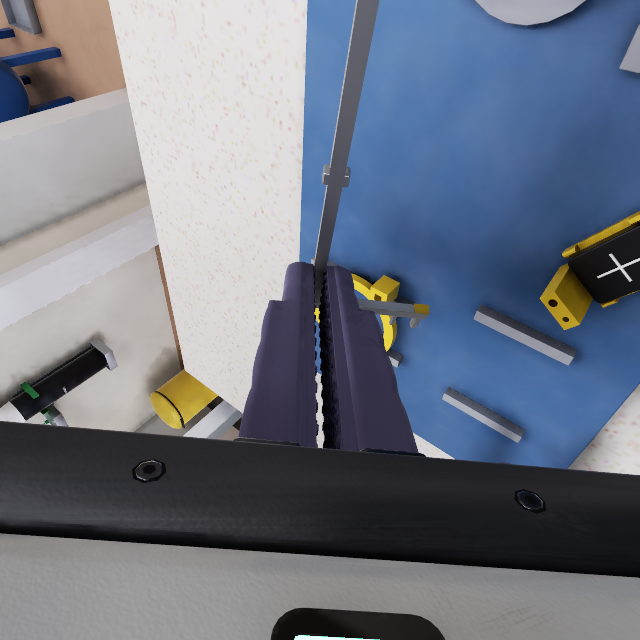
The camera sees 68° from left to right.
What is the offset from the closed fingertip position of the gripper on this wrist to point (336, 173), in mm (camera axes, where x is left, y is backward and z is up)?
(-7, 53, 35)

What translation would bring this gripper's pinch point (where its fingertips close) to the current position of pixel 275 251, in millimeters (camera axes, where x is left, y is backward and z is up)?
(40, -237, 51)

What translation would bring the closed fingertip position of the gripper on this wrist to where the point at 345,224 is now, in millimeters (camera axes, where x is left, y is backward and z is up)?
(-21, -148, 59)

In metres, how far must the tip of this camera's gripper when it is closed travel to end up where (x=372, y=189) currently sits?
0.143

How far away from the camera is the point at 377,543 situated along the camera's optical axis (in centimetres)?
6.3

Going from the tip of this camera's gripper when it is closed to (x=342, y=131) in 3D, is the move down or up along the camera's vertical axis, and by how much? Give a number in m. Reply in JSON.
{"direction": "up", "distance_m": 0.043}

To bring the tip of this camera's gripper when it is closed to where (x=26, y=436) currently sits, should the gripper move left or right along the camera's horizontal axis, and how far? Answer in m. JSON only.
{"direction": "left", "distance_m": 0.044}

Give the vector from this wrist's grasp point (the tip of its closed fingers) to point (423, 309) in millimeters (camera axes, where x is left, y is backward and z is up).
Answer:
(-50, -15, -8)

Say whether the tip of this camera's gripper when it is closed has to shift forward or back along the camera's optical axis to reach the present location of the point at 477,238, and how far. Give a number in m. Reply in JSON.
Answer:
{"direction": "forward", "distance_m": 0.087}

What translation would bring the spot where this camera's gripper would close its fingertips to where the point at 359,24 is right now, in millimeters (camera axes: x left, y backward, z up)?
(-11, 92, 59)

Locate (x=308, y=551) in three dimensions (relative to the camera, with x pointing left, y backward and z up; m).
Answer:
(0.002, -0.063, -0.031)

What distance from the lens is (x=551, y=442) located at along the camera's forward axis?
0.348 meters

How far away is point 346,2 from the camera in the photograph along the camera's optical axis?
0.265 metres

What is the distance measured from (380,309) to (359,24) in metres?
0.126

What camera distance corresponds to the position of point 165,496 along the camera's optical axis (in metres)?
0.066

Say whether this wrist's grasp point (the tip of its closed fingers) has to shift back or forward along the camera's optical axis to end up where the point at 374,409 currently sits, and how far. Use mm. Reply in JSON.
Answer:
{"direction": "back", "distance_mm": 99}

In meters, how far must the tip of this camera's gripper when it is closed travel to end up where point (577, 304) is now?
0.144

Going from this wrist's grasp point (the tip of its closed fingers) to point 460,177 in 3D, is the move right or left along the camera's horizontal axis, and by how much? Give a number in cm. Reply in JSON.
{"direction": "right", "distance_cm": 8.5}
